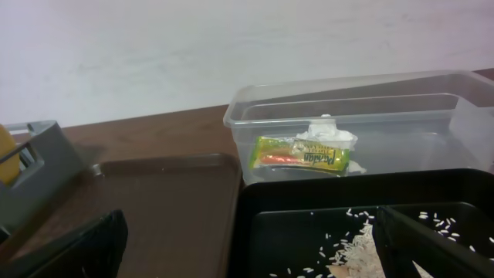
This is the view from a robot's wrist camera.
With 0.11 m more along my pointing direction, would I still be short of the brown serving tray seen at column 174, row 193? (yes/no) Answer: Yes
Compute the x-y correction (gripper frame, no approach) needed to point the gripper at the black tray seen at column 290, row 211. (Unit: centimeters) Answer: 5.5 cm right, 13.9 cm down
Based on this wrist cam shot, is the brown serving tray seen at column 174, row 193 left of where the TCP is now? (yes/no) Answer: Yes
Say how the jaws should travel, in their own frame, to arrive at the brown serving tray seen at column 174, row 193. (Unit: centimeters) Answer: 10.7 cm left, 16.0 cm down, 23.4 cm forward
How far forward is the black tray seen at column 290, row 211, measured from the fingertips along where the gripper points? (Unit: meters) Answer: About 0.170 m
